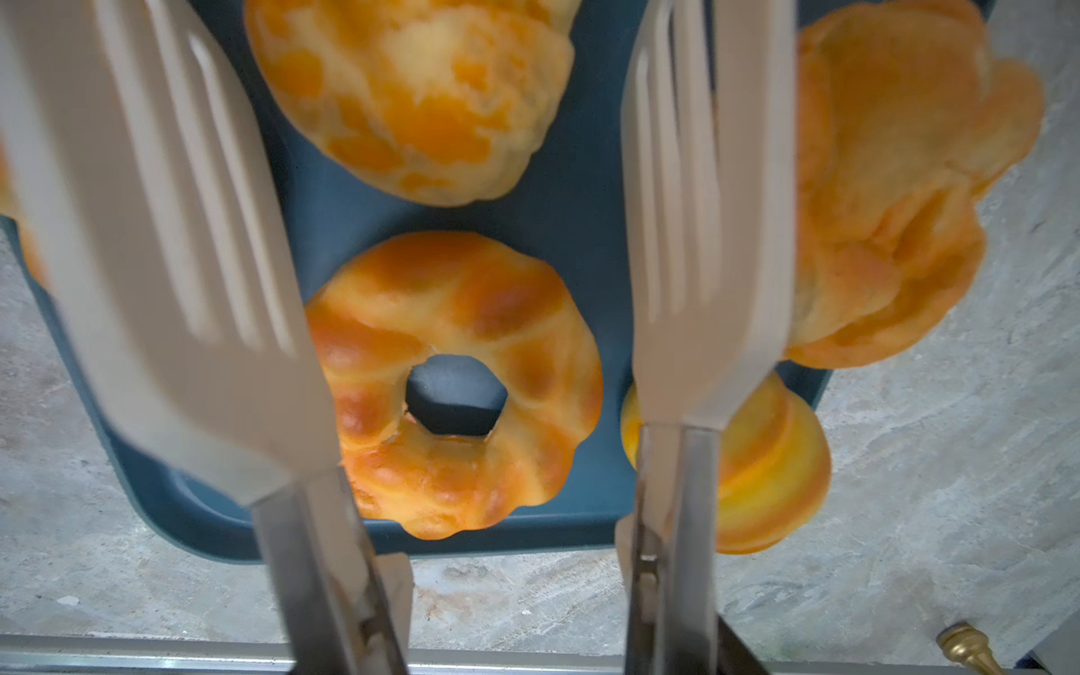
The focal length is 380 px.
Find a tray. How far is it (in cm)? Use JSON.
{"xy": [557, 219], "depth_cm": 12.5}
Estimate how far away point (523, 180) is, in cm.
11.9
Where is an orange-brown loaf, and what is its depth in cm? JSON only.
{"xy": [440, 291], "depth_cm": 10.5}
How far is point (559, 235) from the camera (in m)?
0.128
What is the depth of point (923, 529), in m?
0.226
